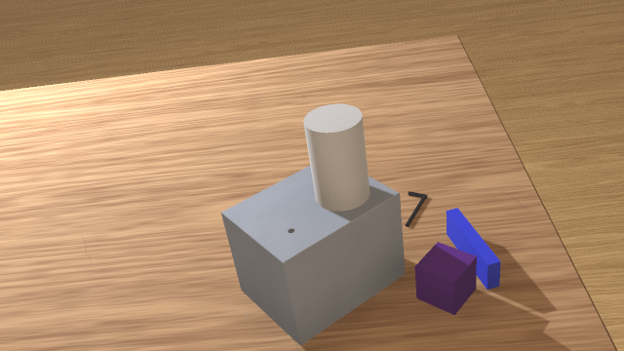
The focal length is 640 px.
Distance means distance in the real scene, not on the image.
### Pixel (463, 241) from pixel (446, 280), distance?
approx. 6 cm

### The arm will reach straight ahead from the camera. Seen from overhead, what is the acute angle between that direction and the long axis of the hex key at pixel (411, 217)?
approx. 33 deg

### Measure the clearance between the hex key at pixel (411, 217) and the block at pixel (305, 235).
approx. 4 cm

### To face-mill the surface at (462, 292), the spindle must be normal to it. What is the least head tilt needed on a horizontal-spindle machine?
approx. 0 deg

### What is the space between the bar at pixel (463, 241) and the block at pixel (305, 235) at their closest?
approx. 5 cm

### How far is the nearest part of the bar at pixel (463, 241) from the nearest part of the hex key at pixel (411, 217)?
approx. 3 cm

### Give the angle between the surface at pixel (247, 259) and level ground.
approx. 90 deg

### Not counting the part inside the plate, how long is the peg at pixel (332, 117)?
approx. 6 cm

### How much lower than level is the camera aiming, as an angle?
approx. 33 deg

